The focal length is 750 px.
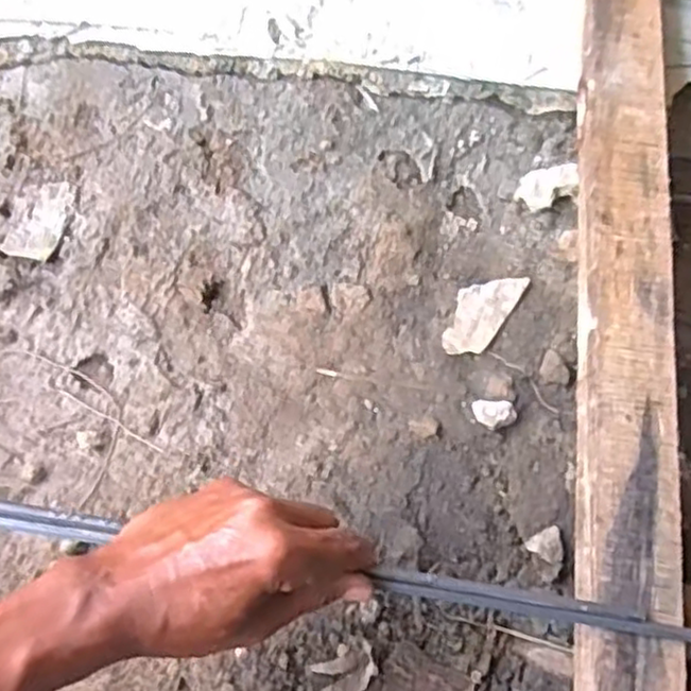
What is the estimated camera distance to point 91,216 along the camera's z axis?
570 mm

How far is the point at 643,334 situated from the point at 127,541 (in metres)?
0.342

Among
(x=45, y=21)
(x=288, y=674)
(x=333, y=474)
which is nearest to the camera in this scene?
(x=288, y=674)

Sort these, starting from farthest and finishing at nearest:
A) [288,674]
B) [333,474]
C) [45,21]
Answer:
[45,21]
[333,474]
[288,674]

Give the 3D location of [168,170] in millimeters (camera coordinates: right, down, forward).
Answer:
(-136, -134, 576)

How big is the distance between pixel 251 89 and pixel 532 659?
46.3 centimetres

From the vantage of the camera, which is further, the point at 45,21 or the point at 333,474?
the point at 45,21

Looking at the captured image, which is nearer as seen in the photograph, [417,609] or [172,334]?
[417,609]

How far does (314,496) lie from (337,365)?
9.7cm

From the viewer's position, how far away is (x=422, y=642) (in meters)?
0.496

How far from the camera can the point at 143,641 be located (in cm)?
36.2

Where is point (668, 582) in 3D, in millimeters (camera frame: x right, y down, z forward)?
(190, 139, 440)

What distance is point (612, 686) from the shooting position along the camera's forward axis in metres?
0.419

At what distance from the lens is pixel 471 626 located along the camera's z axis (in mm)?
500

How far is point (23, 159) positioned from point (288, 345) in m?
0.251

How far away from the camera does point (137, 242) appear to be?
0.569 m

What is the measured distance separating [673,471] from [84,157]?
47.6 cm

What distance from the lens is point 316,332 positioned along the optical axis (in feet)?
1.847

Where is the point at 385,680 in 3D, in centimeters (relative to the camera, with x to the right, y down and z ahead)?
(2.6, 21.7, 48.6)

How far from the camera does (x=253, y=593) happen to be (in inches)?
14.52

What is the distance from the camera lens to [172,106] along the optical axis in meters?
0.586
